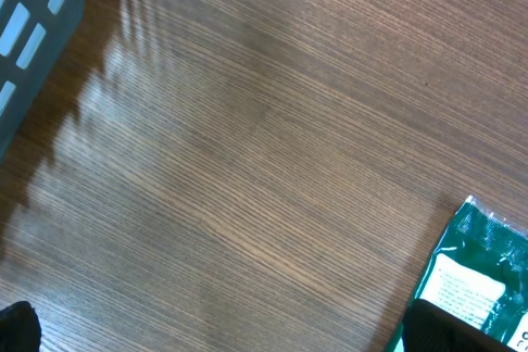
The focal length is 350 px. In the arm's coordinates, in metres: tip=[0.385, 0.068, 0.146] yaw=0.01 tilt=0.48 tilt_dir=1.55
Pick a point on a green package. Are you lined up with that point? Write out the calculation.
Green package: pixel (497, 273)
Where the gripper would land: (218, 247)
Offset right in the picture: about 0.202 m
Offset up in the picture: about -0.017 m
Picture right, in the arm's axes = (cos(yaw), sin(yaw)) = (cos(0.01), sin(0.01)) = (1.000, 0.010)
Picture up, in the arm's axes = (-sin(yaw), cos(yaw)) = (-0.010, 1.000)
Move = offset right * picture right + offset up * picture up = 0.202 * (1.000, 0.010) + (-0.017) * (-0.010, 1.000) = (0.202, -0.015) m
Target = tip + move = (0.385, 0.068) + (0.202, -0.015) = (0.587, 0.053) m
Length of the move = sqrt(0.202^2 + (-0.015)^2) = 0.203 m
Lined up (within 0.02 m)? 0.203 >= 0.02, so no
